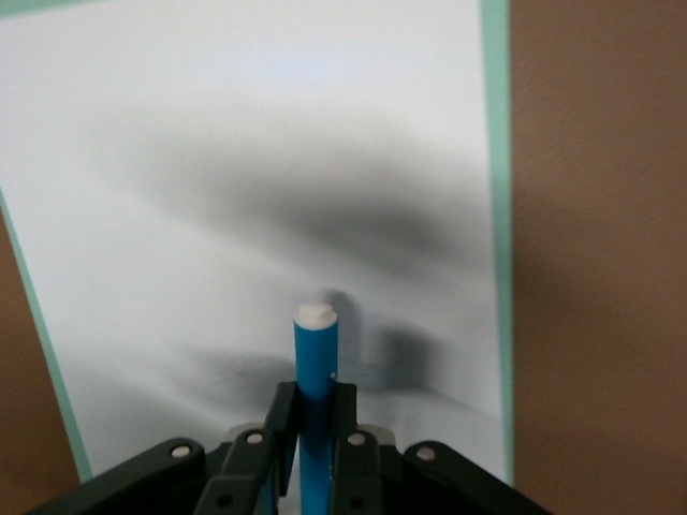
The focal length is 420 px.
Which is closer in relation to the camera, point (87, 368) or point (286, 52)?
point (286, 52)

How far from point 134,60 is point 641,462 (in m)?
0.285

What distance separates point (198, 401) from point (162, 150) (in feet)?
0.388

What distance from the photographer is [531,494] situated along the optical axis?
20.0 centimetres

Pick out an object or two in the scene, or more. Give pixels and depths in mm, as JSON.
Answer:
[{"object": "blue marker", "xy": [316, 366], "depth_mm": 147}]

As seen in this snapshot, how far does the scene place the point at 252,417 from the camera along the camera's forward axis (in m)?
0.200

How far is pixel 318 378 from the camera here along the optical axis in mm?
149

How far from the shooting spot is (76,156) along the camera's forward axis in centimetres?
17.8

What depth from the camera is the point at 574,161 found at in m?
0.163

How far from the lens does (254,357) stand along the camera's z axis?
193 millimetres

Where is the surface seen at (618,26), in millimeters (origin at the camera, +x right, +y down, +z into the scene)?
(100, -86, 151)

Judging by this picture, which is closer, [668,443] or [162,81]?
[162,81]

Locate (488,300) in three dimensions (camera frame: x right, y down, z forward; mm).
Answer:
(61, 18, 178)

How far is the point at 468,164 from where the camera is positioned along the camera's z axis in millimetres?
166

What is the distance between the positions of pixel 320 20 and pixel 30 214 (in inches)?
6.03

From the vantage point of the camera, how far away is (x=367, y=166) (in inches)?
6.65

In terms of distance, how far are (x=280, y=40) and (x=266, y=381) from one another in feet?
0.483
